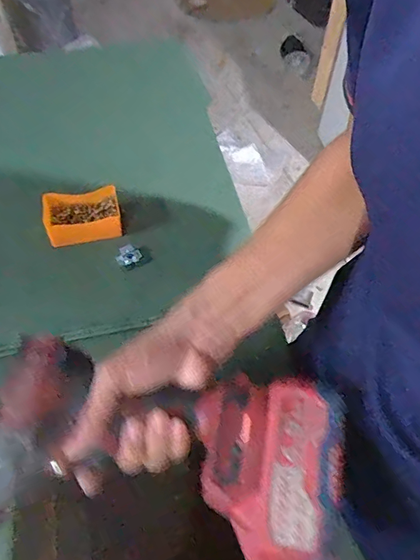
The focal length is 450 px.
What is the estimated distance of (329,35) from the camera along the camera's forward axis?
66.55 inches

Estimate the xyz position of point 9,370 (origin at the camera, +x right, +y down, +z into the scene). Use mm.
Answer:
(-222, 100, 496)

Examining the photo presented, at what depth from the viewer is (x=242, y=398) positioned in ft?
1.046

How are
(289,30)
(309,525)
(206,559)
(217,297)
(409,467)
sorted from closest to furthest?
(309,525)
(409,467)
(217,297)
(206,559)
(289,30)

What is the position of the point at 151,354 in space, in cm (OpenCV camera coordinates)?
(-4.4, 5.6, 33.8)

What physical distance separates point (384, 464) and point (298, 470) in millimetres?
73

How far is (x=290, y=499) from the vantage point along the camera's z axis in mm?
281

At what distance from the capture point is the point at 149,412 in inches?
12.67

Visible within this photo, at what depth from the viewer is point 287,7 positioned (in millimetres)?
2126

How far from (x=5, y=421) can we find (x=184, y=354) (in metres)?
0.134

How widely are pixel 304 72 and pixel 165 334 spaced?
2102mm

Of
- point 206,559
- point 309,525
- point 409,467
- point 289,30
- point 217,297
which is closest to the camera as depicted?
point 309,525

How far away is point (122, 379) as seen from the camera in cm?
32.3

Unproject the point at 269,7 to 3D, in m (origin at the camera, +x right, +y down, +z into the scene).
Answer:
(0.305, -1.391, 2.299)

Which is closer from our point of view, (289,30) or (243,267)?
(243,267)

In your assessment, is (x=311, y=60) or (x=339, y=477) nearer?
(x=339, y=477)

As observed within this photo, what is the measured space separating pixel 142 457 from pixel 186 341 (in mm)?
89

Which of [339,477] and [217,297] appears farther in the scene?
[217,297]

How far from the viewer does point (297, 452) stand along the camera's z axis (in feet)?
0.964

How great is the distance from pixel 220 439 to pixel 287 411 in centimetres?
4.9

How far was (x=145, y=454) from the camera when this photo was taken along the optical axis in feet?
1.061

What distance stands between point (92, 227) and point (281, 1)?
2.109 meters

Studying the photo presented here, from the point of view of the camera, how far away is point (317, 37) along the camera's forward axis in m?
2.122
